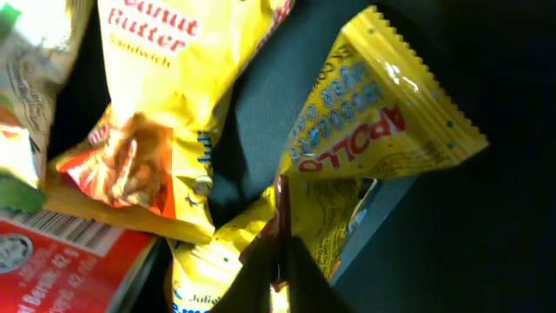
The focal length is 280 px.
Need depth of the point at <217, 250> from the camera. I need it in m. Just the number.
0.114

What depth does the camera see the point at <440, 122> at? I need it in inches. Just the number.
3.0

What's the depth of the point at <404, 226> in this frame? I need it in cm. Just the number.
12.3

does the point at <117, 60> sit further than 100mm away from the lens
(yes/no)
No.

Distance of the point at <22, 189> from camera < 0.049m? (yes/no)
No.

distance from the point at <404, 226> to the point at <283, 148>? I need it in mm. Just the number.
63

